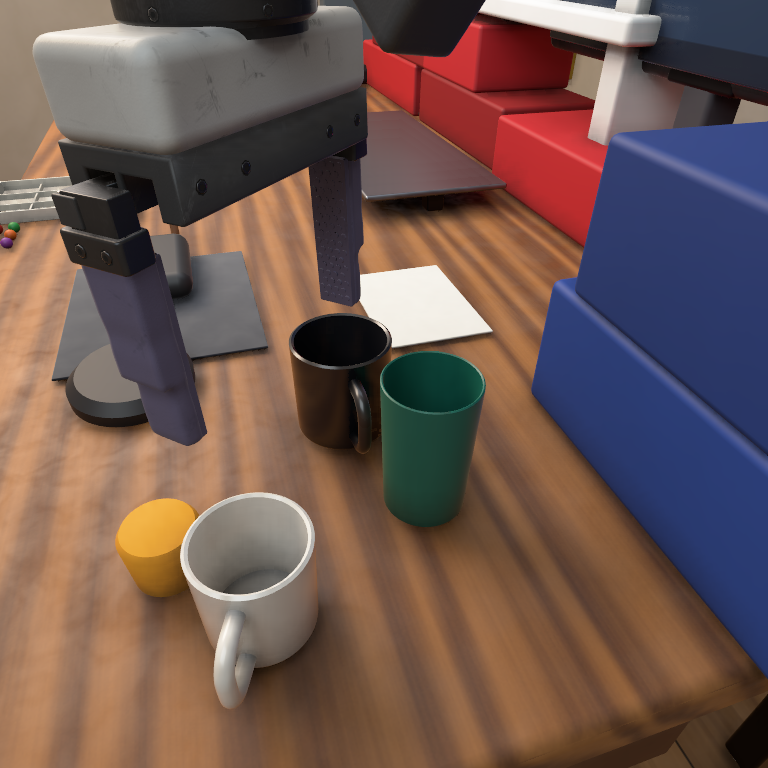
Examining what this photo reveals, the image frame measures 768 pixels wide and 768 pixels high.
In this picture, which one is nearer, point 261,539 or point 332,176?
point 332,176

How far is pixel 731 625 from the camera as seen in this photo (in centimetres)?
38.1

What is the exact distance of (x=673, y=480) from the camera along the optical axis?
41.0 cm

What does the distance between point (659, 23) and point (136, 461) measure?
0.84m

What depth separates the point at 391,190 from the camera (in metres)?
0.94

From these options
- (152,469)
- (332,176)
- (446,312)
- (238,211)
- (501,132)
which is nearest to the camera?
(332,176)

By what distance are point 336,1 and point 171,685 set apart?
287.1 cm

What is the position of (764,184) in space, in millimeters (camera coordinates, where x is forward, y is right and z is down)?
(324, 212, -111)

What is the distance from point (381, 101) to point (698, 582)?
5.208 feet

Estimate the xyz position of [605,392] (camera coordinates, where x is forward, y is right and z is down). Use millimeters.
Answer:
(467, 178, 7)

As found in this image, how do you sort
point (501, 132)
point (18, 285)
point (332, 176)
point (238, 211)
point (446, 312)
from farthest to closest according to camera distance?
point (501, 132)
point (238, 211)
point (18, 285)
point (446, 312)
point (332, 176)

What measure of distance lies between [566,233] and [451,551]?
0.64m

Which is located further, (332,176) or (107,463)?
(107,463)

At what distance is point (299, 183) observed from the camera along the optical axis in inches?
43.04

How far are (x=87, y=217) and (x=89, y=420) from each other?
1.408 ft

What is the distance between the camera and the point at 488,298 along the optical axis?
2.461ft

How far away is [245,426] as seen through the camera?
54.7cm

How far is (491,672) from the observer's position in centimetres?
36.6

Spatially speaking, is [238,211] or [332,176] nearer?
[332,176]

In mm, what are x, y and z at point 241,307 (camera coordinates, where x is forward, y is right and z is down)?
(711, -174, -93)

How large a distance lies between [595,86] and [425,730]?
2.70 m

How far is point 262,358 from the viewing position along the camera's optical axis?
2.087ft

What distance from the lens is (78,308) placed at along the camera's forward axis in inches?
27.72
